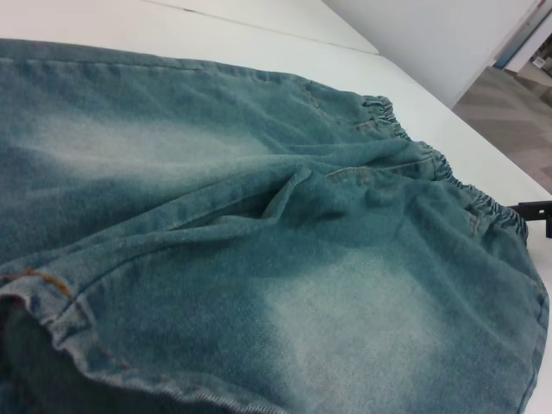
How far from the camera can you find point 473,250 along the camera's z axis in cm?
45.5

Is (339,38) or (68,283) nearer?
(68,283)

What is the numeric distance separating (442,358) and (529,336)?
118 mm

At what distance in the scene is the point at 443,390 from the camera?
0.301 meters

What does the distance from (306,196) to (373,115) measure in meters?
0.268

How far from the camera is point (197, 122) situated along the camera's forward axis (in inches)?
15.19

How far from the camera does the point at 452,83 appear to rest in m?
0.948

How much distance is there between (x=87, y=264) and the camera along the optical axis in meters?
0.215

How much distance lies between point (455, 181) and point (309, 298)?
326 mm

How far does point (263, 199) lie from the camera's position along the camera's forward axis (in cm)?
31.6

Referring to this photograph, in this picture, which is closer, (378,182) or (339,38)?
(378,182)

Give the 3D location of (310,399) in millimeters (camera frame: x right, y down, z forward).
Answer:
(18, 86, 240)

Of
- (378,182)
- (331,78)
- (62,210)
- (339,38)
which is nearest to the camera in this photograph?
(62,210)

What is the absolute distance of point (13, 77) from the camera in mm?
308

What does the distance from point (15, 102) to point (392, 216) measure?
0.290 m

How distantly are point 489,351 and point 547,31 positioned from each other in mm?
6021

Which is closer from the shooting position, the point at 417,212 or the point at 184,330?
the point at 184,330

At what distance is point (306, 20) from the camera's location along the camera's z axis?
832mm

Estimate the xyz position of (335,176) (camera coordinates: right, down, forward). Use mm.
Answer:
(49, -25, 393)

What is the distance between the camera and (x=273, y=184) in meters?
0.322

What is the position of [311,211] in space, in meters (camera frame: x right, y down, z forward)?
(0.028, 0.001, 0.352)

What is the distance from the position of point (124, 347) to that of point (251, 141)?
0.231 meters

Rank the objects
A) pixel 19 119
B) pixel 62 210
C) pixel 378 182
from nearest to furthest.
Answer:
pixel 62 210, pixel 19 119, pixel 378 182
